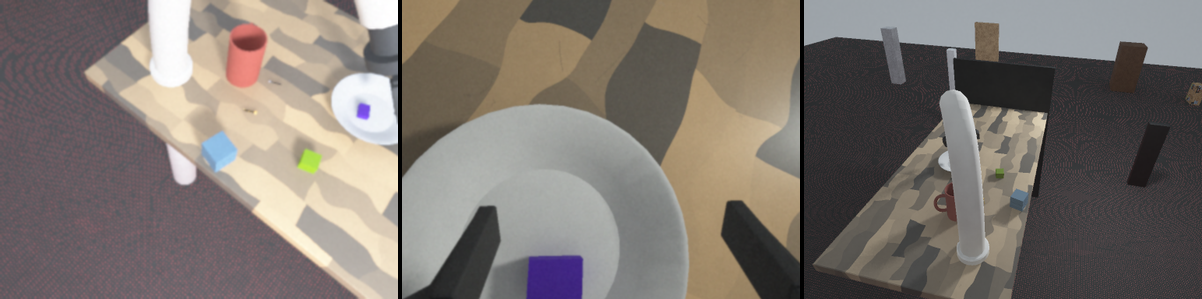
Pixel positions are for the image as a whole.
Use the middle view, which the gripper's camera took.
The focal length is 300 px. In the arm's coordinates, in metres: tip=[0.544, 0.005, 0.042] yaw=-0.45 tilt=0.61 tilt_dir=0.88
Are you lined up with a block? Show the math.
Block: at (554, 279)
Spot straight below the gripper: (582, 212)
Offset right in the picture ≈ -0.017 m
Offset up in the picture ≈ -0.034 m
Picture right, in the arm's axes = (cos(yaw), sin(yaw)) = (cos(-0.45), sin(-0.45)) = (0.900, -0.435)
Picture up, in the arm's axes = (-sin(yaw), cos(yaw)) = (0.435, 0.900)
Move = offset right · picture right + offset up · picture up = -0.017 · (0.900, -0.435) + (-0.034) · (0.435, 0.900) = (-0.030, -0.023) m
New position = tip + move = (0.544, 0.005) + (-0.030, -0.023) = (0.514, -0.018) m
Length of the move = √((-0.030)² + (-0.023)²) = 0.038 m
Lined up (within 0.02 m)? 0.038 ≥ 0.02, so no
